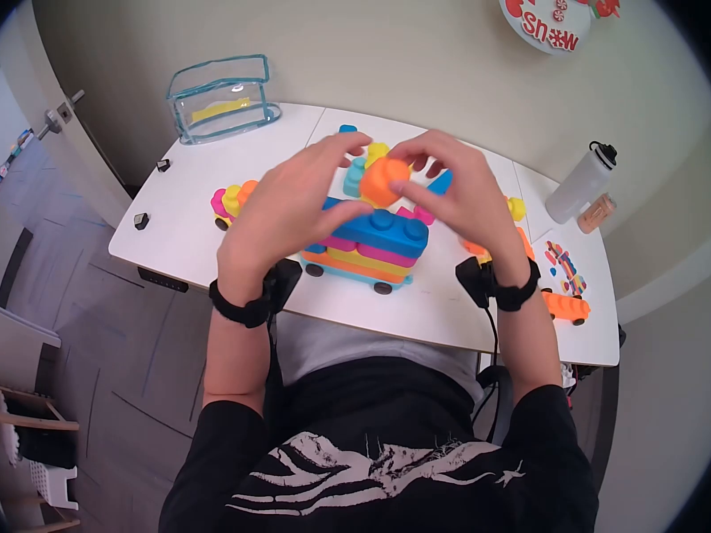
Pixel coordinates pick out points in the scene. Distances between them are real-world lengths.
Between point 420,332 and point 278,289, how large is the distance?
288mm

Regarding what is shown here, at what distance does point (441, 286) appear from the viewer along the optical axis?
49.7 centimetres

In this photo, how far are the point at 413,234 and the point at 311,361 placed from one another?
0.968ft

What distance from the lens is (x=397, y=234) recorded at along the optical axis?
0.347m

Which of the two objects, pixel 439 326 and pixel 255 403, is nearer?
pixel 255 403

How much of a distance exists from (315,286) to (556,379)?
0.429m

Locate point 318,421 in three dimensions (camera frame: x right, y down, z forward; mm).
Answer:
(-46, 201, 311)

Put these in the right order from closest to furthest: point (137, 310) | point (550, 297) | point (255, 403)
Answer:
point (255, 403), point (550, 297), point (137, 310)

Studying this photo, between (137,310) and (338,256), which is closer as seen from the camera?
(338,256)

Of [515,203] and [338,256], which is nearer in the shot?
[338,256]

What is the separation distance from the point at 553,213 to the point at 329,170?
2.400 feet

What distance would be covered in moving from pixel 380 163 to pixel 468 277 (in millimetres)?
172

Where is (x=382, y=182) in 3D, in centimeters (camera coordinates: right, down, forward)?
(2.8, -8.4, 26.4)

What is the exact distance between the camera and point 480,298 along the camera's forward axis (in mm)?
332

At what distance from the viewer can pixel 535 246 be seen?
0.586 metres

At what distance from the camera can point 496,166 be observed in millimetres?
715

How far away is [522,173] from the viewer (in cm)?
69.9

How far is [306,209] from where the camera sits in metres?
0.218

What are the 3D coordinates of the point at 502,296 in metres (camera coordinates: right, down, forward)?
(0.170, 0.033, 0.280)

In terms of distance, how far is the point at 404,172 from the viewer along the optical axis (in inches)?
10.52

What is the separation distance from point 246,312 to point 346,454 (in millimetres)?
194

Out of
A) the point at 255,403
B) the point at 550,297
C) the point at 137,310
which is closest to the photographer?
the point at 255,403

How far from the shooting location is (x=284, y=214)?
0.212 meters
